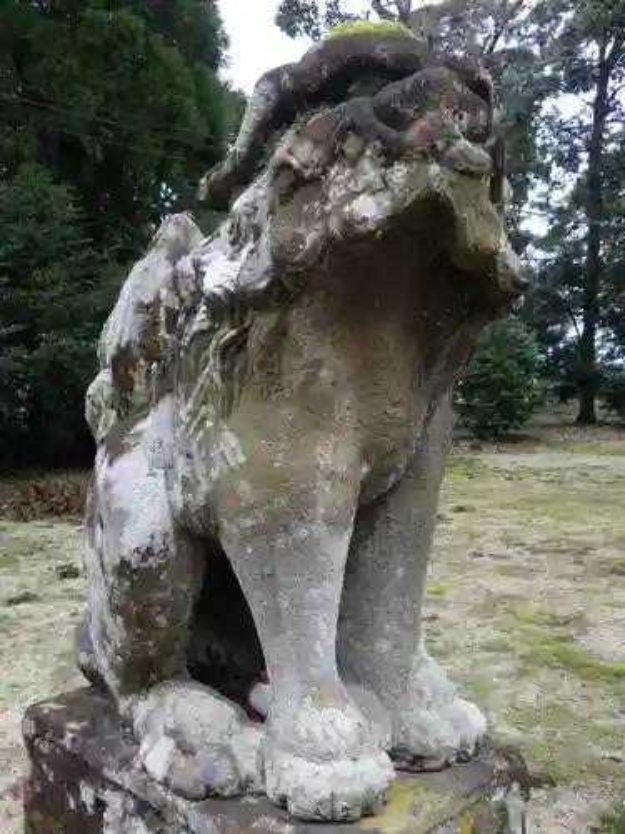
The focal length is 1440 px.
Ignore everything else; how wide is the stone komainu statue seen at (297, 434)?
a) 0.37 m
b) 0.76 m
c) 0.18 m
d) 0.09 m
a)
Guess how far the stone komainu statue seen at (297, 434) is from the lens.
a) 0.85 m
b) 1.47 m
b)
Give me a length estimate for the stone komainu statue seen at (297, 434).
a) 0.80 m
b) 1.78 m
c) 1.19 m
a)
